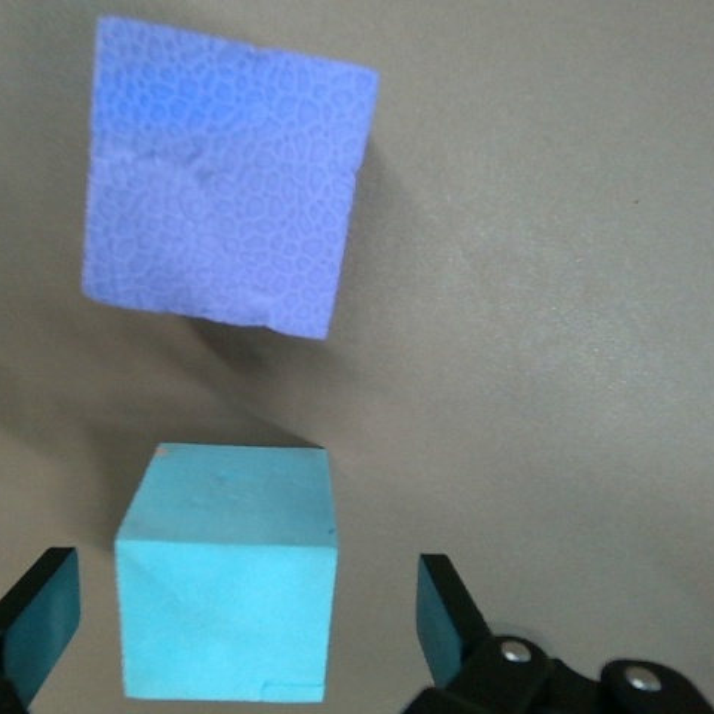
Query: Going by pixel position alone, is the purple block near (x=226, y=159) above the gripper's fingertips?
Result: Yes
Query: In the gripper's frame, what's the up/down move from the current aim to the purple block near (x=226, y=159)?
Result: Up 10.8 cm
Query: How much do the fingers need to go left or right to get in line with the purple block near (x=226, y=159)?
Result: Left 0.2 cm
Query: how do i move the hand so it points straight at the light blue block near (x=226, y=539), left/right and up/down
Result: Left 0.6 cm and up 1.5 cm
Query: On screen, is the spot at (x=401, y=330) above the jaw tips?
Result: Yes
